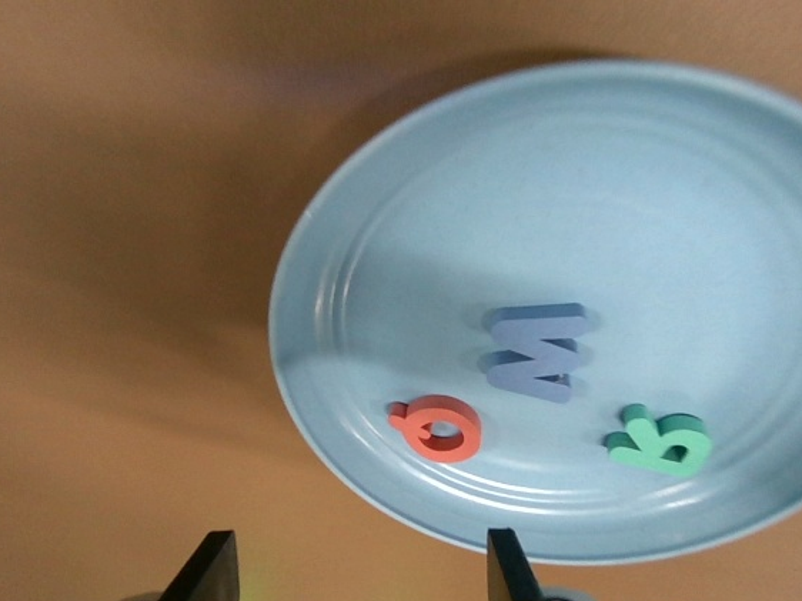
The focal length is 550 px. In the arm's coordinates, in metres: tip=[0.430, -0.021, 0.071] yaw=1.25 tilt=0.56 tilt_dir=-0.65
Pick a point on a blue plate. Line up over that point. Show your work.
Blue plate: at (669, 199)
Going straight down, the gripper lands at: (404, 390)
Offset right in the picture ≈ 0.076 m
Offset up in the picture ≈ 0.084 m
Picture right, in the arm's axes = (cos(yaw), sin(yaw)) = (cos(1.25), sin(1.25)) = (0.315, 0.949)
Picture up, in the arm's axes = (-sin(yaw), cos(yaw)) = (-0.949, 0.315)
Move = offset right · picture right + offset up · picture up = 0.076 · (0.315, 0.949) + 0.084 · (-0.949, 0.315) = (-0.056, 0.099) m
Goal = tip + move = (0.430, -0.021) + (-0.056, 0.099) = (0.374, 0.078) m
Distance to move = √((-0.056)² + 0.099²) = 0.114 m
Lined up before the move (within 0.02 m)? 0.114 ≥ 0.02, so no
